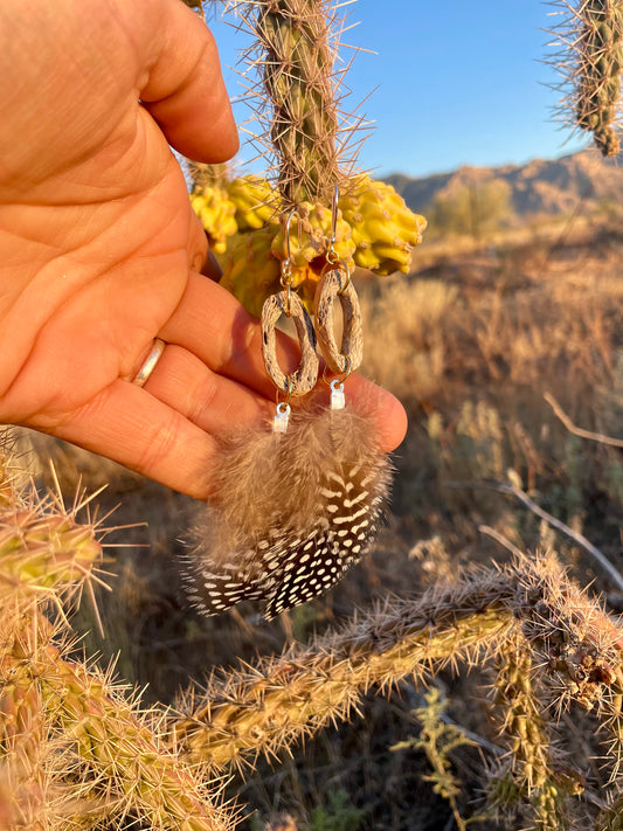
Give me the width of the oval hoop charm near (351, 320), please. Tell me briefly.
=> It measures about 0.011 metres.
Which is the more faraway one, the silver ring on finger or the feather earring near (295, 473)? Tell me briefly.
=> The silver ring on finger is farther.
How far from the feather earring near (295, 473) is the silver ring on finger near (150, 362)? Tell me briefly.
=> About 0.061 metres, straight-line.
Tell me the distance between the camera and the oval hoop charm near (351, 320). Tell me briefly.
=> 0.173 metres, roughly.
